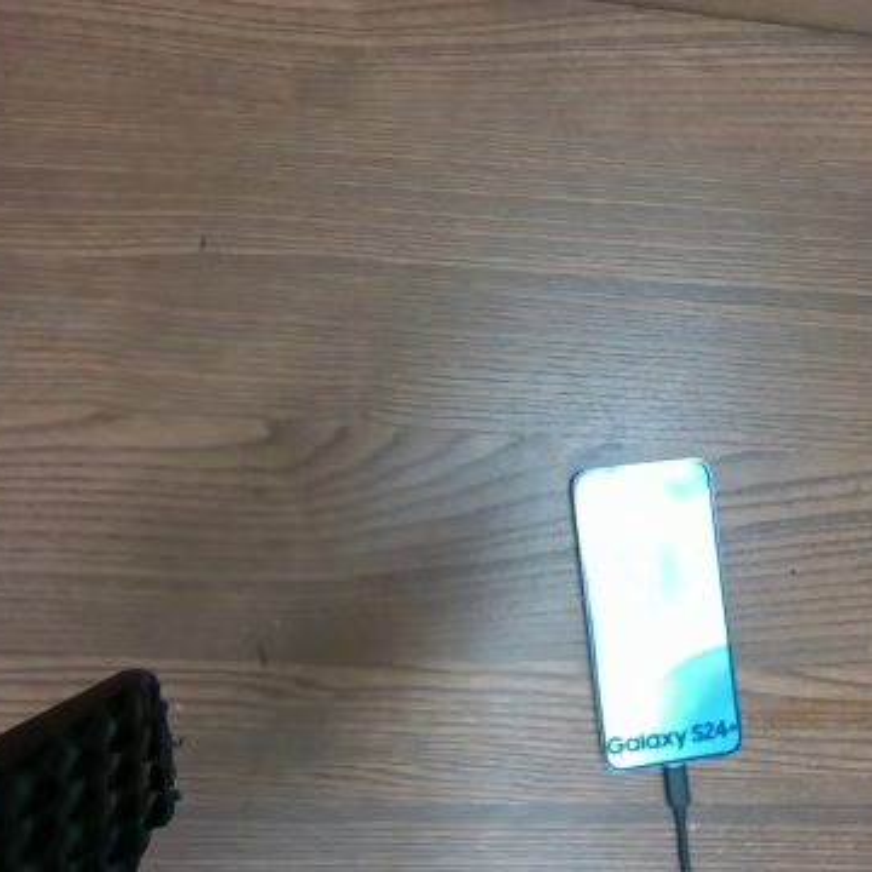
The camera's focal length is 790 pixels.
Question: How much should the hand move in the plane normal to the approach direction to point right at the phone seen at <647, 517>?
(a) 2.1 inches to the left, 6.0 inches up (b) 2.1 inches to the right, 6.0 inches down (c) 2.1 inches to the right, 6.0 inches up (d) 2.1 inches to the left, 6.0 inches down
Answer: (b)

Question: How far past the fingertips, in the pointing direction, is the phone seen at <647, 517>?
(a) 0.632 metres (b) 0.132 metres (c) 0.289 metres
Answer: (c)

